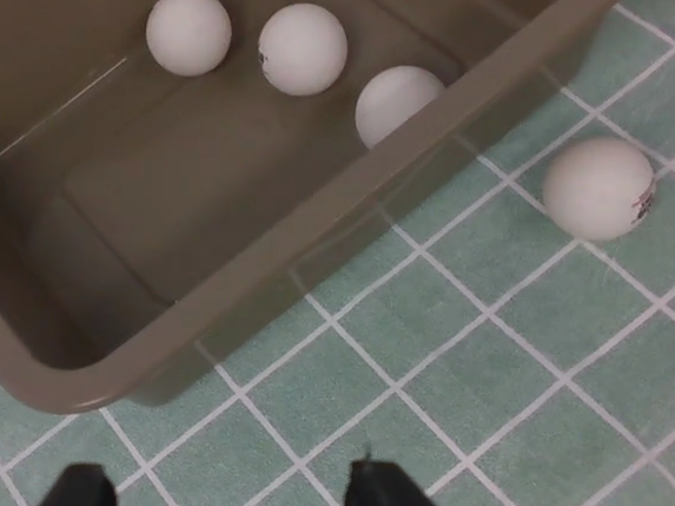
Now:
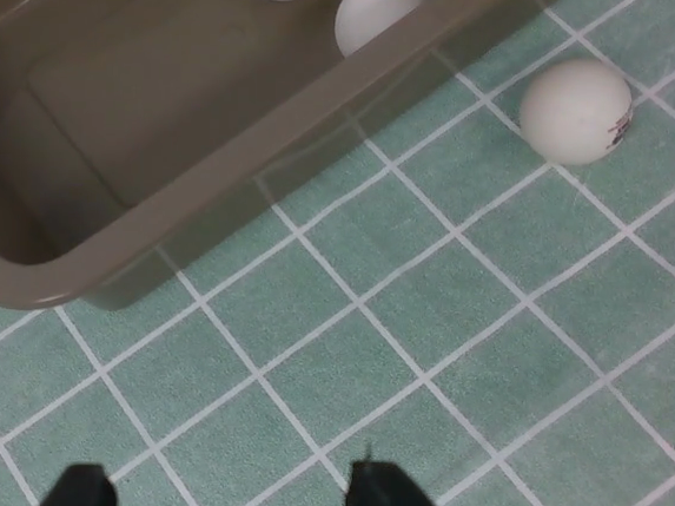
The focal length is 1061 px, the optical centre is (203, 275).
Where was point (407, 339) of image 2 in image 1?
[446, 422]
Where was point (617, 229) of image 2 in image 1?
[650, 302]
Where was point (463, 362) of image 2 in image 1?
[505, 444]
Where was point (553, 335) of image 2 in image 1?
[593, 412]
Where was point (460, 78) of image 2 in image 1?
[481, 160]
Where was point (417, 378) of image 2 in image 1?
[460, 461]
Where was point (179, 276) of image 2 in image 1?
[218, 369]
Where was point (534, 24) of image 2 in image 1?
[551, 103]
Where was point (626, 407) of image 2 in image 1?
[671, 483]
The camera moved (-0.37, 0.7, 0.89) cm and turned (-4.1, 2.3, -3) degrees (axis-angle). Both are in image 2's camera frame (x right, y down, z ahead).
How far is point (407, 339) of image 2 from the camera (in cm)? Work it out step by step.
Match in image 1: (446, 422)
Lens distortion: small
With the camera's turn undone = (446, 422) rotated by (4.1, -2.3, 3) degrees = (394, 356)
Parallax in y = 356 − 339 = 17 px
Pixels from centre = 356 − 275 = 81 px
Depth = (focal length × move down − pixels from centre × move ahead) / parallax = (1061 × 0.7 − 81 × 0.89) / 17 = (742.7 − 72.09) / 17 = 670.61 / 17 = 39.4 cm
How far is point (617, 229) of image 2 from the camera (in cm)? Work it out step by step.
Match in image 1: (650, 302)
Lens distortion: small
With the camera's turn undone = (650, 302) rotated by (4.1, -2.3, 3) degrees = (601, 248)
Parallax in y = 248 − 229 = 19 px
Pixels from centre = 248 − 275 = -27 px
Depth = (focal length × move down − pixels from centre × move ahead) / parallax = (1061 × 0.7 − (-27) × 0.89) / 19 = (742.7 − (-24.03)) / 19 = 766.73 / 19 = 40.4 cm
